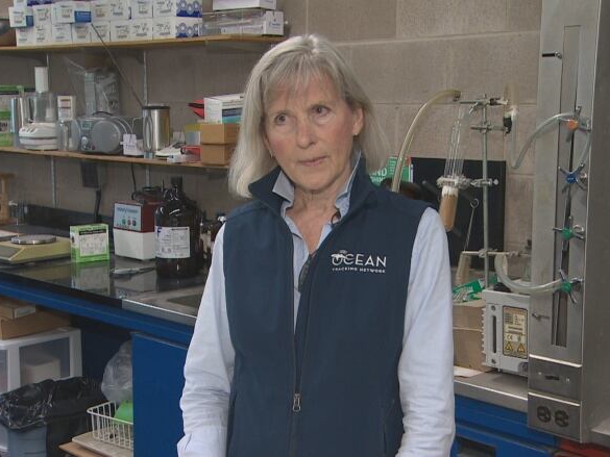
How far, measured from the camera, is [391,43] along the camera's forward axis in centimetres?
286

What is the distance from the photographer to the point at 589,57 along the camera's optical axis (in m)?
1.67

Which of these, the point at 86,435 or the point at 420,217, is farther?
the point at 86,435

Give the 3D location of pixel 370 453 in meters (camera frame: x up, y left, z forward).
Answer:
(-0.36, -0.11, 1.37)

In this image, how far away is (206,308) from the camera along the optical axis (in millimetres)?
1490

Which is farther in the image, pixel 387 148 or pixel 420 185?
pixel 420 185

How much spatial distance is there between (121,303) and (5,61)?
2.25 meters

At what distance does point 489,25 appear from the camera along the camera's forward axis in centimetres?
261

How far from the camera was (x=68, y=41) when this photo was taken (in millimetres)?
3580

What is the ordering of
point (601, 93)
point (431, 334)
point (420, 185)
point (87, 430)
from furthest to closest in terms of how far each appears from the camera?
point (87, 430)
point (420, 185)
point (601, 93)
point (431, 334)

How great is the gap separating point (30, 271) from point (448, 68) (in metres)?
1.70

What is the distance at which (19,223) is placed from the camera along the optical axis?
14.4 ft

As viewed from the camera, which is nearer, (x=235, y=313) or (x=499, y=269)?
(x=235, y=313)

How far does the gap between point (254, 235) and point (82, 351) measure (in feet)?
8.81

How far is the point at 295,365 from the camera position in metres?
1.38

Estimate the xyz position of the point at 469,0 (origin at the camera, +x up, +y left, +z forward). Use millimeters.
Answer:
(708, -511, 2647)

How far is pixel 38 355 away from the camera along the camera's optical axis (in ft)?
11.4

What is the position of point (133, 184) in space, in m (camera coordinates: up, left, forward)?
(0.20, 0.77, 3.81)

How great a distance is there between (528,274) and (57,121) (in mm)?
2496

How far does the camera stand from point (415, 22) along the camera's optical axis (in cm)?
279

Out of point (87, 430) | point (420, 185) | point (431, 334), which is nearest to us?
point (431, 334)

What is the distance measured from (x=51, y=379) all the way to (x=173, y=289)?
2.85 feet

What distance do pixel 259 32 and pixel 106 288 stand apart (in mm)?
1055
